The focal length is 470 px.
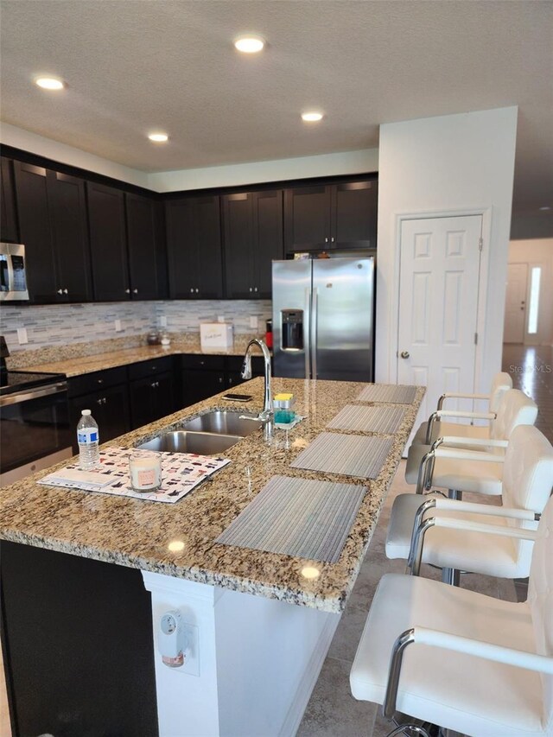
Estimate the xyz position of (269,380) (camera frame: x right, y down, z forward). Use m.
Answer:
(-0.03, 0.05, 2.07)

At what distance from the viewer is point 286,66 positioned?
2.60 meters

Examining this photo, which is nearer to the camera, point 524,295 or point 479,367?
point 479,367

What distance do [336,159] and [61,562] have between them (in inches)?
163

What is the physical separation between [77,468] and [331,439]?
90 centimetres

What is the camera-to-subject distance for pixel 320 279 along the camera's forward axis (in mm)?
3900

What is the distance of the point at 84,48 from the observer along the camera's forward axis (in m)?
2.36

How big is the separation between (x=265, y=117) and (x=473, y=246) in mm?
1814

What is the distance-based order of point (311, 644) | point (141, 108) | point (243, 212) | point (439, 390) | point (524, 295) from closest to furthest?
point (311, 644), point (141, 108), point (439, 390), point (243, 212), point (524, 295)

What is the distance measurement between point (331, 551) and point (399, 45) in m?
2.50

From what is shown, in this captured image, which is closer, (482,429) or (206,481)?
(206,481)

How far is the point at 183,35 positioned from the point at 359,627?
286 centimetres

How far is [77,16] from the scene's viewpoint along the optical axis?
2.09m

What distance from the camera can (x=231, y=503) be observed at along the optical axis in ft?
4.16

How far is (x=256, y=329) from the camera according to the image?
506 centimetres

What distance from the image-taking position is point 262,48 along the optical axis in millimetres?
2406

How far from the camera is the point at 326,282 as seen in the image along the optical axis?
3.88 m

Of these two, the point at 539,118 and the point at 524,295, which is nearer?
the point at 539,118

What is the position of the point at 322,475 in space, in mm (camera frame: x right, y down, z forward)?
(143, 331, 1456)

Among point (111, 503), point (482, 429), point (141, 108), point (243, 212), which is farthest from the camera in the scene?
point (243, 212)

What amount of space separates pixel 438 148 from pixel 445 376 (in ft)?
5.73

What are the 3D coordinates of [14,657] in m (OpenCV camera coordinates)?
(-0.74, 0.82, 1.34)

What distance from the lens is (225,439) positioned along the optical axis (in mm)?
2043
